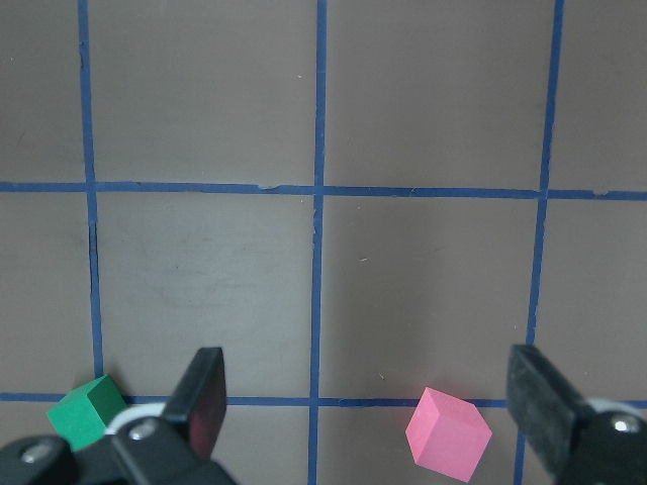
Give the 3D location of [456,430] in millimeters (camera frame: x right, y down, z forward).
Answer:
(124, 190, 471)

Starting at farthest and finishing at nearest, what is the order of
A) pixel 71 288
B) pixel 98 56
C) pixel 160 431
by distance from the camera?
1. pixel 71 288
2. pixel 98 56
3. pixel 160 431

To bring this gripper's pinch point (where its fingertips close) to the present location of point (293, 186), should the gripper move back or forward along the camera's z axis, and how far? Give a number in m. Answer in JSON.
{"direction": "forward", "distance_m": 0.335}

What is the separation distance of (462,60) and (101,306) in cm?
45.9

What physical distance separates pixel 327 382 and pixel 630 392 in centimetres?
34.5

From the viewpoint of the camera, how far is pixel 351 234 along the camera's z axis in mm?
503

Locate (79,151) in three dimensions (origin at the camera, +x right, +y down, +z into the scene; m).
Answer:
(-0.259, -0.093, 0.485)

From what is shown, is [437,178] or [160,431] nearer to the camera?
[160,431]

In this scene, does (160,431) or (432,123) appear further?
(432,123)

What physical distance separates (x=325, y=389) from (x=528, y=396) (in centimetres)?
42.1

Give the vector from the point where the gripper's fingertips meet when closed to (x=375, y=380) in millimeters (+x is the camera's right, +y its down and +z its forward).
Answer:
(37, 117, 367)

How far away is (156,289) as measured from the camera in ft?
1.66

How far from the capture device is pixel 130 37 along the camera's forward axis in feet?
1.54

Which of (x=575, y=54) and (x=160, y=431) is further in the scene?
(x=575, y=54)

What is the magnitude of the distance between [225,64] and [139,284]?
24.8 cm

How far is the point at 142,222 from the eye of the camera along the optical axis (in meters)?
0.50

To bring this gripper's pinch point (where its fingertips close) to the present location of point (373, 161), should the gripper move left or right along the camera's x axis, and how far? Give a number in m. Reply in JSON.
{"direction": "right", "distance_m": 0.032}

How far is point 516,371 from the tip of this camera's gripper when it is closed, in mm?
48

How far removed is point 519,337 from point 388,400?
0.16 m

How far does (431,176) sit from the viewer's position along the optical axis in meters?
0.49

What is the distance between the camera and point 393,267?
0.51 meters

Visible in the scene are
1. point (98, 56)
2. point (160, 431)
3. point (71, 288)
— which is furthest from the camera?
point (71, 288)

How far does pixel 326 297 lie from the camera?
51.2cm

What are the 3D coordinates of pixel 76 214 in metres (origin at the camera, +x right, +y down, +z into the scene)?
(-0.267, -0.028, 0.494)

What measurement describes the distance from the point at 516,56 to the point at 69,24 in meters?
0.45

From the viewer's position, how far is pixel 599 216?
505 millimetres

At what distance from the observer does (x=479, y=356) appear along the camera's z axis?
52.4cm
